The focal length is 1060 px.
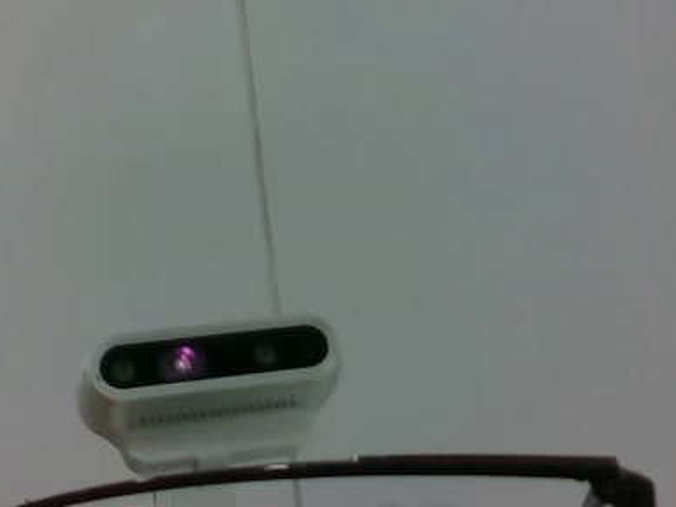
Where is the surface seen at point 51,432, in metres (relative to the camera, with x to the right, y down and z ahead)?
(-0.212, 0.133, 0.784)

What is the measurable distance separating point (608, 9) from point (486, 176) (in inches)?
6.50

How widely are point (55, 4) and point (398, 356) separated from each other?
1.233 feet

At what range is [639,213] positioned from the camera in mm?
862

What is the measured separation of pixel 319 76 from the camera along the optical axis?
830 mm

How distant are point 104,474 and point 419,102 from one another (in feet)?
1.226

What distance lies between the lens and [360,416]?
82.0cm

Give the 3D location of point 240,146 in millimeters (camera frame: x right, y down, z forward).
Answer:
(-75, -82, 818)

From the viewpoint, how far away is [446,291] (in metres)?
0.837

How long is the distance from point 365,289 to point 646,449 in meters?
0.255

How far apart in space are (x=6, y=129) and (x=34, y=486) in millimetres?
267

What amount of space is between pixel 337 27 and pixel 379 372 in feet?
0.888

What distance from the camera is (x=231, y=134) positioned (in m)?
0.817

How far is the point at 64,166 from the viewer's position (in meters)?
0.797

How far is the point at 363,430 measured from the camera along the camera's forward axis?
32.30 inches

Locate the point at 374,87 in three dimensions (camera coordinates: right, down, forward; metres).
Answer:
(0.028, -0.130, 0.836)

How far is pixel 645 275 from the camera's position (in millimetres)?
861

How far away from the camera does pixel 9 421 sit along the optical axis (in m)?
0.779
